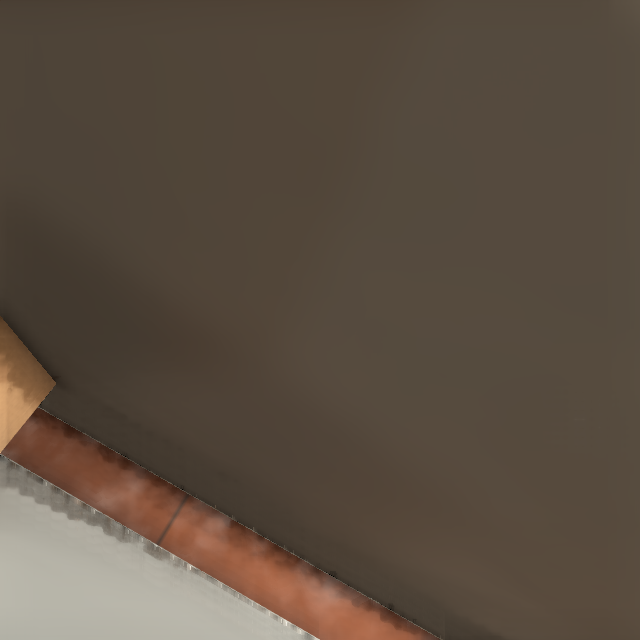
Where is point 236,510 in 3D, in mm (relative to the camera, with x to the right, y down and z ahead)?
(-130, 297, 833)

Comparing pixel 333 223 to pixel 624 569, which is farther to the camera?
pixel 624 569

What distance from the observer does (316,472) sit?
15.01 inches

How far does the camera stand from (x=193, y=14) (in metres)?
0.110

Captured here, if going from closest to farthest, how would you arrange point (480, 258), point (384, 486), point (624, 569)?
point (480, 258), point (624, 569), point (384, 486)

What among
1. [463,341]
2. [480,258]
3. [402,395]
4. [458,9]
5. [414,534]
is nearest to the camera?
[458,9]

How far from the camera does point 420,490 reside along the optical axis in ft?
0.983

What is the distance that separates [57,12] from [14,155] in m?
0.090

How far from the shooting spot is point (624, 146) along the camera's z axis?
0.090 meters

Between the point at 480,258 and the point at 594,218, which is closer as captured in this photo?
the point at 594,218

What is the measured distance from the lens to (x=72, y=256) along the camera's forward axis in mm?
258

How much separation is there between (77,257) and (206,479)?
1.656 ft

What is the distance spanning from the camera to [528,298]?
131 millimetres

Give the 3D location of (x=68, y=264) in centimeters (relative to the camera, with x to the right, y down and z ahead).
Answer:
(-12.7, -2.8, 27.1)

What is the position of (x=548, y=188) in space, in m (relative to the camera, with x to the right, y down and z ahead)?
(0.044, -0.025, 0.103)

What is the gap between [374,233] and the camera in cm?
13.9

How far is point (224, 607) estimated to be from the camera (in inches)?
11.84

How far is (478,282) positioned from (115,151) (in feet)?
0.379

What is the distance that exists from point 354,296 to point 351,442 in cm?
14.1

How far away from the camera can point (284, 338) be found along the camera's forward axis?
8.62 inches

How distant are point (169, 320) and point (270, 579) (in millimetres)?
812

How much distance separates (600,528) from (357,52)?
0.216 m

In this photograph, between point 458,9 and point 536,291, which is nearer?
point 458,9
